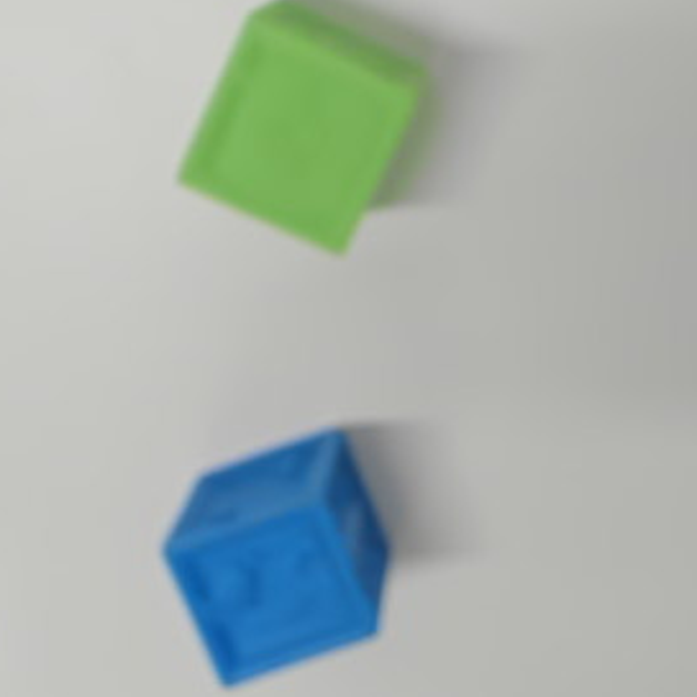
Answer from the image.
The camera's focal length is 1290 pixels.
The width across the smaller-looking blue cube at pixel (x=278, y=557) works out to 7 centimeters.
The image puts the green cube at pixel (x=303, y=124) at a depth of 38 centimeters.
